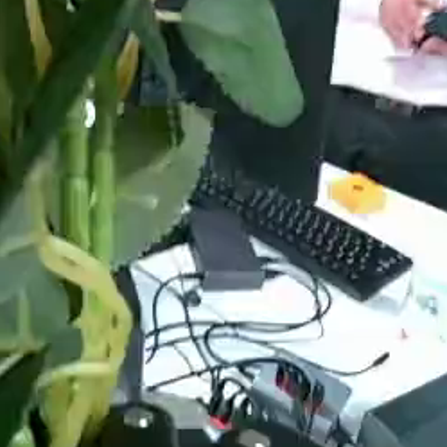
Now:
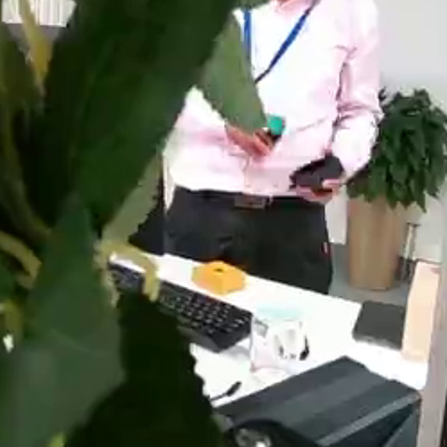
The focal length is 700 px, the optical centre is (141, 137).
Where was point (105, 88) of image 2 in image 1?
moved
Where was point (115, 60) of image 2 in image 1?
moved
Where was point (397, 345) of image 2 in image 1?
out of view
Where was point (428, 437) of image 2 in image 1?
out of view
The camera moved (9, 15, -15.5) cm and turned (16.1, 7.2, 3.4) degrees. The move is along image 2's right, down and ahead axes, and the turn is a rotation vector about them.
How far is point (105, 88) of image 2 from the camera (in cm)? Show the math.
Same point in image 1: it moved, so can't triangulate
Depth by eye ≈ 7.7 cm
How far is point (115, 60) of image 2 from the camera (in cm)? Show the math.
Same point in image 1: it moved, so can't triangulate
Depth by eye ≈ 7.7 cm
